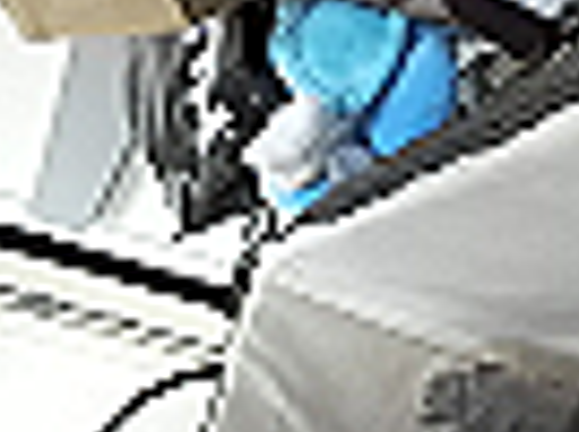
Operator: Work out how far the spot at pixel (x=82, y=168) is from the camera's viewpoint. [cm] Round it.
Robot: ~137 cm
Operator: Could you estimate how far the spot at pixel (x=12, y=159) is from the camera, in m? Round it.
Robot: ~1.40 m
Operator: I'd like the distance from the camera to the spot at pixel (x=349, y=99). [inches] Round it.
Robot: ~17 in
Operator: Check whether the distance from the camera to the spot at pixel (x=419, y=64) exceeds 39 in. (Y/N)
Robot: N
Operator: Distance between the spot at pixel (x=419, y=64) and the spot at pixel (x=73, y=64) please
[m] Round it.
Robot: ~0.79 m
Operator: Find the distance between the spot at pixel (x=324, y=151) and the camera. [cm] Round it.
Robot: ~44 cm
